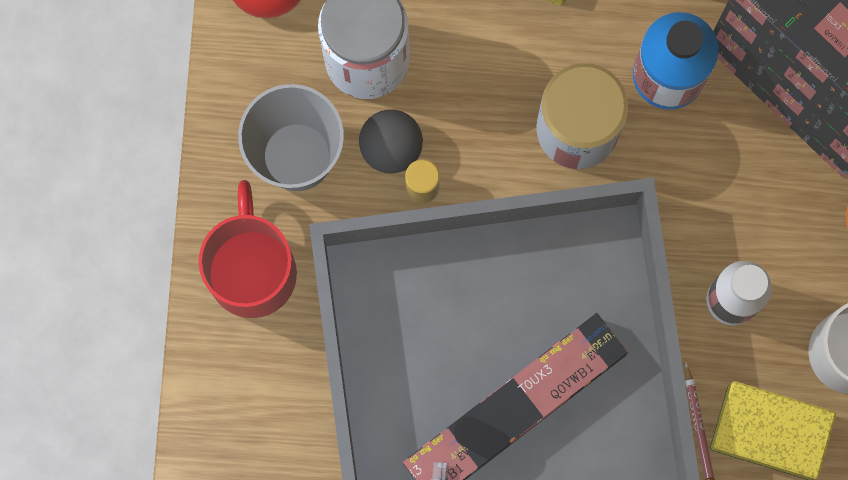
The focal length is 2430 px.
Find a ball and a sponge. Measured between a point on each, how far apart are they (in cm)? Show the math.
Ball: pixel (390, 141), depth ≈ 212.5 cm
Sponge: pixel (773, 431), depth ≈ 211.0 cm
Gap in the image plane ≈ 41.7 cm
Depth gap = 212.5 − 211.0 = 1.5 cm
Straight-line distance = √(gap in the image plane² + depth gap²) = √(41.7² + 1.5²) = 41.7 cm
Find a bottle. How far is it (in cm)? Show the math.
Position in the image: (675, 60)
Edges: (641, 44), (708, 77)
Apparent span = √((708 − 641)² + (77 − 44)²) = 75 px
Real span ≈ 6.4 cm
Distance from the camera = focal length × real span ÷ apparent span = 2430 × 6.4 ÷ 75 = 207.4 cm
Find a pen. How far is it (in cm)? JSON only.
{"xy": [699, 426], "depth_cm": 213.7}
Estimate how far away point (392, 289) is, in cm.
216.0
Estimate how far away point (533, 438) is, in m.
2.141
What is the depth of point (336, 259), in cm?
216.4
